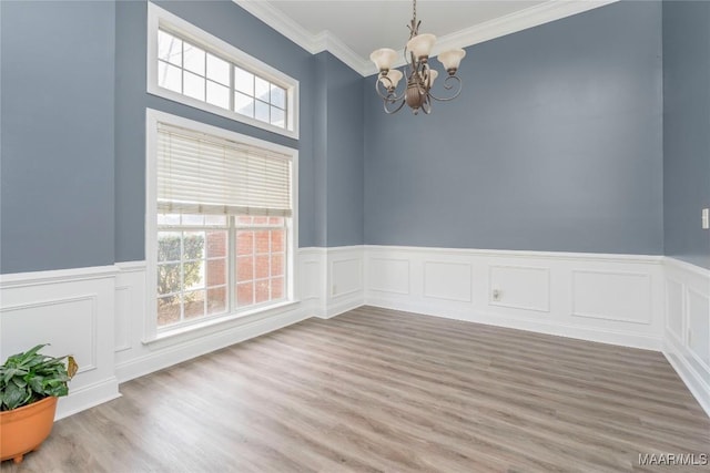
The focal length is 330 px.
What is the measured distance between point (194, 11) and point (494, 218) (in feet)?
12.5

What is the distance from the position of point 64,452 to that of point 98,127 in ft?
6.44

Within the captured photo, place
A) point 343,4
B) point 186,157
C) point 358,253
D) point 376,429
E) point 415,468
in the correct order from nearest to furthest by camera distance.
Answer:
point 415,468, point 376,429, point 186,157, point 343,4, point 358,253

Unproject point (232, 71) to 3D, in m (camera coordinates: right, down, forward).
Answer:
(-1.27, -1.72, 3.38)

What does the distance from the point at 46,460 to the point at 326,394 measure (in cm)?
153

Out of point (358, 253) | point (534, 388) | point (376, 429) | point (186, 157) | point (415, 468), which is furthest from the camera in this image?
point (358, 253)

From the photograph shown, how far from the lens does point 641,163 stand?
3.23m

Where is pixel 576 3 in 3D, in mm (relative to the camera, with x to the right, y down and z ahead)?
(2363, -2488, 3475)

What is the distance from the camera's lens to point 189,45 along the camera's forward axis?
3023 millimetres

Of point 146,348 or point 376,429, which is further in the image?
point 146,348

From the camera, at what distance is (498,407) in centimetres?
216

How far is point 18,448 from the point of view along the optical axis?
5.36ft

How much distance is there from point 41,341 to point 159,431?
0.93 m

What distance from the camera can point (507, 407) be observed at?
2162 millimetres

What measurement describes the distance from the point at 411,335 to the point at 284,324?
1.51m

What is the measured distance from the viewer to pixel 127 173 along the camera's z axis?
2.52 m

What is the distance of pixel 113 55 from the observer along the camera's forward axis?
7.50 feet

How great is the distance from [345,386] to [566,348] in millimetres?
2290

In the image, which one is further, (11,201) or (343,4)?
(343,4)

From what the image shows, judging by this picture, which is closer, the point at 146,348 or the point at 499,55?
the point at 146,348

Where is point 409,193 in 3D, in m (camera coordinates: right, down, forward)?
(0.79, -0.62, 4.66)

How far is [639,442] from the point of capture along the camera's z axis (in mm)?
1795

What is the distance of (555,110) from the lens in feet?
11.9
